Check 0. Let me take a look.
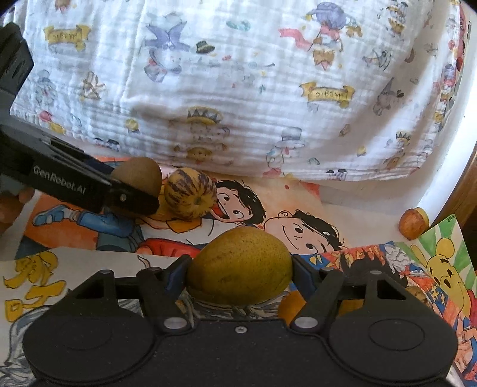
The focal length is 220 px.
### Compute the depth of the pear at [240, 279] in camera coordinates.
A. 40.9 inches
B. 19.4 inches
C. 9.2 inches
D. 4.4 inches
D.

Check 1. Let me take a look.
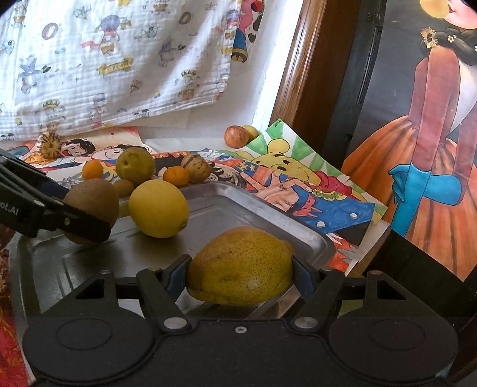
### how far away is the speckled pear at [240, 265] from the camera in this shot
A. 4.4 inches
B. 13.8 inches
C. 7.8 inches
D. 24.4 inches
A.

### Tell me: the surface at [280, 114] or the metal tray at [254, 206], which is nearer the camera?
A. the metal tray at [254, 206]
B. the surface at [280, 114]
A.

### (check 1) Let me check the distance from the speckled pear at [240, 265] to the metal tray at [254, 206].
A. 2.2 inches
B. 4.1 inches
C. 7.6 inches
C.

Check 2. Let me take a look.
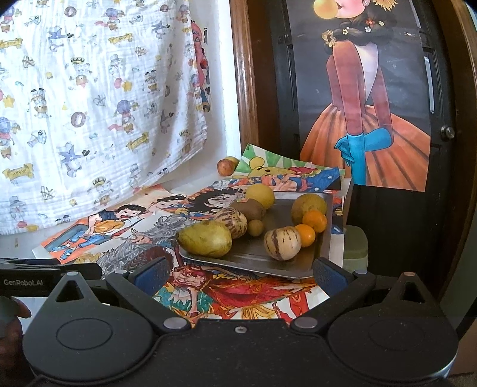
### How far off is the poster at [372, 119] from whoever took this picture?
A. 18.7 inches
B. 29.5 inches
B.

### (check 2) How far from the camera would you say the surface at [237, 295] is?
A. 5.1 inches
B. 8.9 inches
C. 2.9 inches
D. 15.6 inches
B.

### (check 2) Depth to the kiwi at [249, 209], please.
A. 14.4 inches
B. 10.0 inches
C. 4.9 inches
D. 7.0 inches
A.

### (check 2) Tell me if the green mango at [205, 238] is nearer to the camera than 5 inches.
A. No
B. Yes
A.

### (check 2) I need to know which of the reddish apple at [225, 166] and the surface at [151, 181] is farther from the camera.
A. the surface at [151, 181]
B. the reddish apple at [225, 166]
B.

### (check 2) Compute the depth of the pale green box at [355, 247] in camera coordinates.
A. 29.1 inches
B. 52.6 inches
A.

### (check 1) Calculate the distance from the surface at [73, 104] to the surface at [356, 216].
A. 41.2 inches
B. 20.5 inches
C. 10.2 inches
B.

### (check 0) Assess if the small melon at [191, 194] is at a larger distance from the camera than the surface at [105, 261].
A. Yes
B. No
A.

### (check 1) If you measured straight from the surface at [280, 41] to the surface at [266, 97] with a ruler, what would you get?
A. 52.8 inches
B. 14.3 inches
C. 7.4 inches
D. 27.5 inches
C.

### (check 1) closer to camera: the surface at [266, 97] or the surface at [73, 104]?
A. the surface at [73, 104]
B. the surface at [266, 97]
A.

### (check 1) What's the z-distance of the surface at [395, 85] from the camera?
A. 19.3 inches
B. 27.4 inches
A.

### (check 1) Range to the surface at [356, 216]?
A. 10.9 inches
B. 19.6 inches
A.

